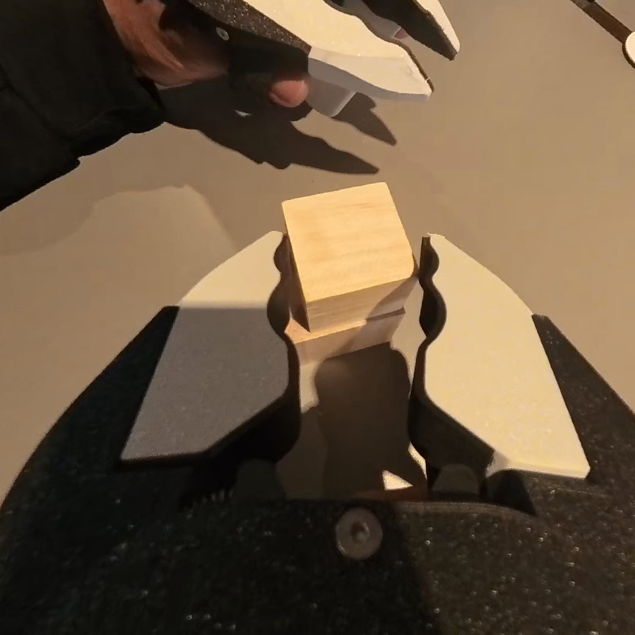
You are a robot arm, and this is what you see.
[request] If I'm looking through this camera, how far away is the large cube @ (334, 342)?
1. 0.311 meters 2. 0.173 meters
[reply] 2
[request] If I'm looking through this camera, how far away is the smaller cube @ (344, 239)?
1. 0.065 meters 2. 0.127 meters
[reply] 2
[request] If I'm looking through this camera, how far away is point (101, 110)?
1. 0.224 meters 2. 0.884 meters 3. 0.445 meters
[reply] 1
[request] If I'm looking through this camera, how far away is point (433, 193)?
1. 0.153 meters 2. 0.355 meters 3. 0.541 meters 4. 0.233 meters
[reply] 4
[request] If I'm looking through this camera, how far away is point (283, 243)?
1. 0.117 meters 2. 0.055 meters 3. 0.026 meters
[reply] 1
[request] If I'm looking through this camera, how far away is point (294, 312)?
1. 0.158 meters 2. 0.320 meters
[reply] 1
